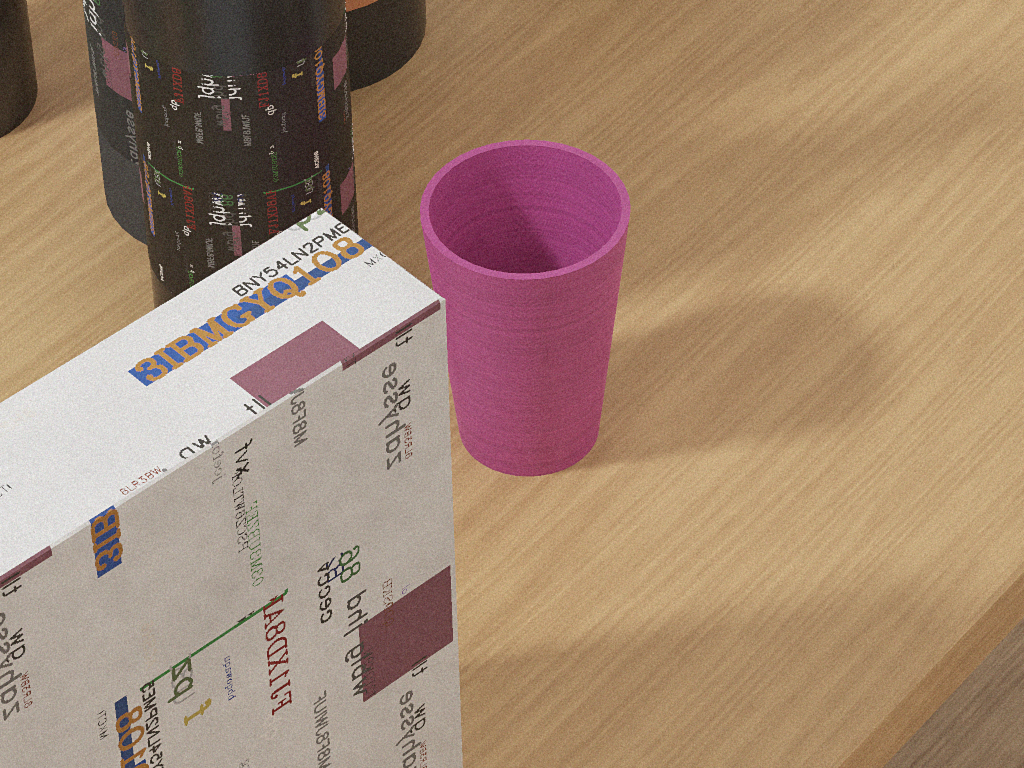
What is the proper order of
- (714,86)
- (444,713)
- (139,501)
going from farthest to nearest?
(714,86), (444,713), (139,501)

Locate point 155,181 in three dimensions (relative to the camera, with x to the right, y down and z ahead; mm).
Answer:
(-124, -71, 1404)

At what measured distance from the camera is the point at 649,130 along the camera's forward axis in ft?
5.12

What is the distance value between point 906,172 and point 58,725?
51.0cm

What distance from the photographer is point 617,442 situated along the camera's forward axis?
4.714 feet

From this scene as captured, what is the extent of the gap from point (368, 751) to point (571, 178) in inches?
9.16

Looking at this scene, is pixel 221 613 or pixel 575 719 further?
pixel 575 719

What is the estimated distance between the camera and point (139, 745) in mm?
1186

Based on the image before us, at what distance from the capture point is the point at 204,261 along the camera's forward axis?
4.639 ft

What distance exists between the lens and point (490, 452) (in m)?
1.42

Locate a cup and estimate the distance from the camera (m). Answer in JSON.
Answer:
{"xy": [529, 322], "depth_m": 1.362}

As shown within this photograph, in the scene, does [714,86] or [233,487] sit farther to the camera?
[714,86]

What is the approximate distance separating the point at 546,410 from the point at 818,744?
0.16 meters

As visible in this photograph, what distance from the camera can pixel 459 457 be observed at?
4.700 ft

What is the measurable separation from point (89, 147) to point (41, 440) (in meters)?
0.43

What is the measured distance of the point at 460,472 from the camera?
1.43 m

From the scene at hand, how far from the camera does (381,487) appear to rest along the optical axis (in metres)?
1.21

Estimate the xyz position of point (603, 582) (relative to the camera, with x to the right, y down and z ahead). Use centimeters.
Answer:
(3.1, 6.8, 138.8)
